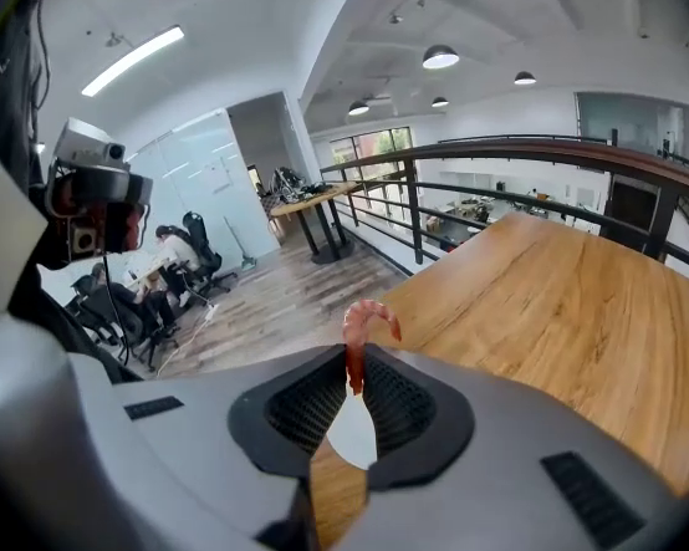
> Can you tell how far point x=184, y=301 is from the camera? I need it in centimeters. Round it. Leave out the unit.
190
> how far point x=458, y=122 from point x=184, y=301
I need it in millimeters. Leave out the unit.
7023
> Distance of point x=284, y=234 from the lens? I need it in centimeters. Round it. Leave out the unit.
302
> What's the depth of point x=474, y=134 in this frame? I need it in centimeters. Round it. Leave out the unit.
357
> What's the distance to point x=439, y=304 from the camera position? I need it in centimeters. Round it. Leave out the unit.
31
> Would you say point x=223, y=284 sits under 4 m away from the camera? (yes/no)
Yes.
